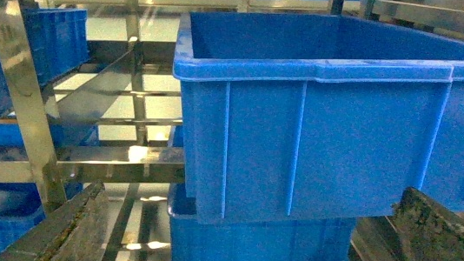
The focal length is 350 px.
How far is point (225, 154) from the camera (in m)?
0.32
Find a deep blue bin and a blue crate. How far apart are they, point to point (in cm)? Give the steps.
Deep blue bin: pixel (277, 247), depth: about 74.9 cm
Blue crate: pixel (345, 117), depth: about 31.5 cm
Offset in the image plane: about 28.5 cm
Depth offset = 74.9 - 31.5 = 43.4 cm
Distance = sqrt(offset in the image plane^2 + depth offset^2) = sqrt(28.5^2 + 43.4^2) = 51.9 cm
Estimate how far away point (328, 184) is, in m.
0.35
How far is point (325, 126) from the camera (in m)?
0.32
